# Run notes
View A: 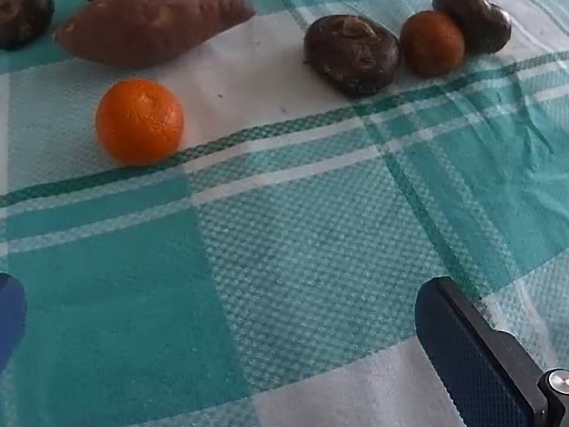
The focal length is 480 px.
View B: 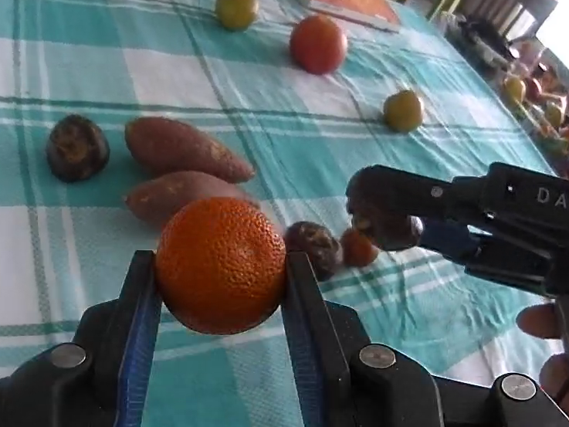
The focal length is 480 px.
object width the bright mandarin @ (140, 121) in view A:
3.4 centimeters
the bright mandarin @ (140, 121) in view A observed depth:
17.3 centimeters
